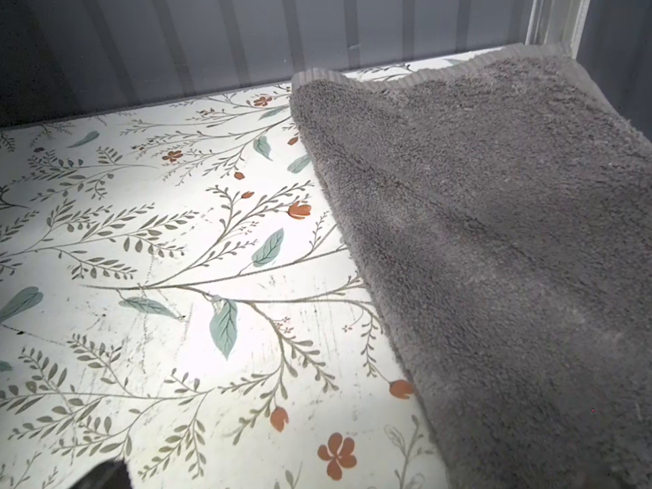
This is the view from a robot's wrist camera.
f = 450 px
### Camera distance of the surface at (243, 186) in inches? Leave out the unit.
12.8

### Measure how far the surface at (134, 218) and the surface at (614, 406) are from each other. Give it in inches. Leave out the unit.
11.5

### Tell me how far into the scene the surface at (95, 16) sits, measured from the camera. Give it in inches. Leave out the unit.
15.9

### I'd like the distance from the camera to the surface at (134, 218). Give it in inches. Leave out the unit.
12.5

### distance camera the surface at (614, 406)
Give it in inches. Leave out the unit.
6.5

### Of the surface at (649, 166) and the surface at (341, 453), which lies nearer to the camera?
surface at (341, 453)

### Please tell me the depth of the surface at (465, 352) as seen from the camera. Give it in inches. Leave out the unit.
7.1

### What is the direct line distance between the surface at (341, 453) and the surface at (649, 166) in inches? Leave out the unit.
8.5

